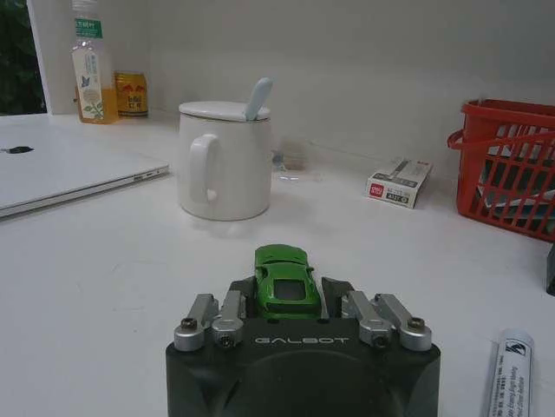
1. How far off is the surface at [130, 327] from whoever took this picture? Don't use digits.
Eighteen centimetres
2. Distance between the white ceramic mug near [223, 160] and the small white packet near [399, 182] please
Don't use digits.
Twenty-one centimetres
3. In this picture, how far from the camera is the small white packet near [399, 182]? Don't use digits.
Thirty-eight centimetres
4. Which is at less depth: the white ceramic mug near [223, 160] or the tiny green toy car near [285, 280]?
The tiny green toy car
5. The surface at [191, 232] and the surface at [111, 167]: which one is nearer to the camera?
The surface at [191, 232]
